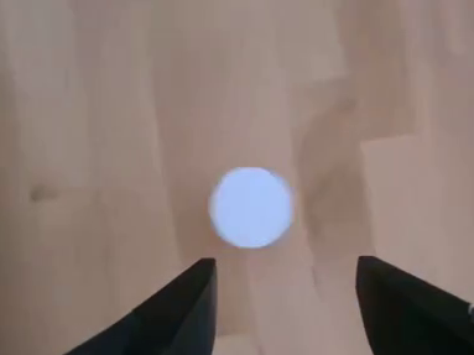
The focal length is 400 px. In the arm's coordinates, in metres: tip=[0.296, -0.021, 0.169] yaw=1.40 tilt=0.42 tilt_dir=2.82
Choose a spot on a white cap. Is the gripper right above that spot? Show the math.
White cap: pixel (251, 209)
Spot straight below the gripper: (250, 251)
Gap right in the picture ≈ -0.003 m
Gap up in the picture ≈ 0.026 m
Picture right, in the arm's axes = (cos(yaw), sin(yaw)) = (cos(1.40), sin(1.40)) = (0.170, 0.985)
Picture up, in the arm's axes = (-sin(yaw), cos(yaw)) = (-0.985, 0.170)
Move = gap right × picture right + gap up × picture up = -0.003 × (0.170, 0.985) + 0.026 × (-0.985, 0.170) = (-0.026, 0.001) m
New position = tip + move = (0.296, -0.021) + (-0.026, 0.001) = (0.270, -0.020) m
Length of the move = √((-0.026)² + 0.001²) = 0.026 m
Lined up (within 0.02 m)? 0.026 ≥ 0.02, so no
